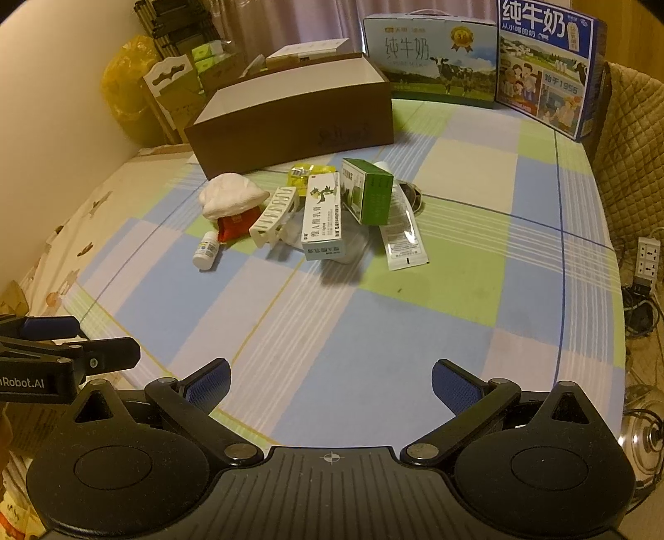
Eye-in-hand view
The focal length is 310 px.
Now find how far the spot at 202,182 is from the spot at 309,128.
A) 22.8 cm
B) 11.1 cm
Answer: A
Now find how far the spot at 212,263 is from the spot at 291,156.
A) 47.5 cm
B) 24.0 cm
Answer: B
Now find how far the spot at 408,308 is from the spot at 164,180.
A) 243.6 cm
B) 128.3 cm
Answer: B
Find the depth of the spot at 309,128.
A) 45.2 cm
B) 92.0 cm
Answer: A
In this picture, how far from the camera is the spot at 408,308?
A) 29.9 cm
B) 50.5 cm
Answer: A
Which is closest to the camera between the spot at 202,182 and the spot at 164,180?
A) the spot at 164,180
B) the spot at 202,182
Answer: B
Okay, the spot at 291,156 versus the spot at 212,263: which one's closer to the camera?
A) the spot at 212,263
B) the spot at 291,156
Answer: A
